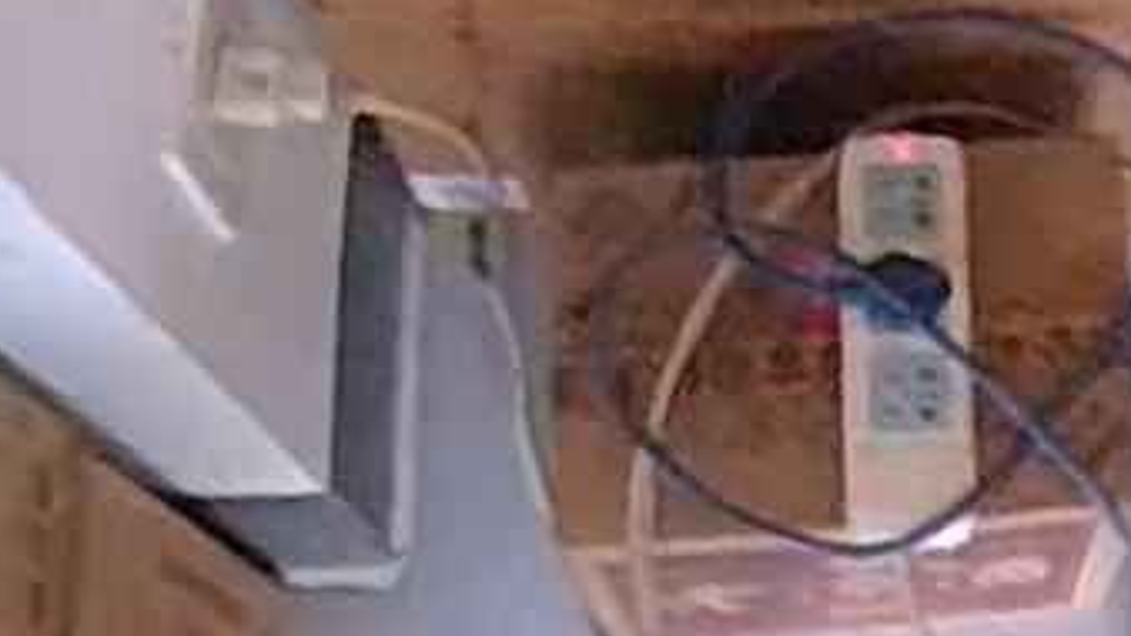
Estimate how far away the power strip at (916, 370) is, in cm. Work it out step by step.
Edges: (900, 132), (914, 534)
Actual size: about 16.8 cm
Size in pixels = sqrt((914 - 900)^2 + (534 - 132)^2) = 402 px
Focal length: about 2420 px
Distance from the camera = focal length * actual size / size in pixels = 2420 * 16.8 / 402 = 101.1 cm
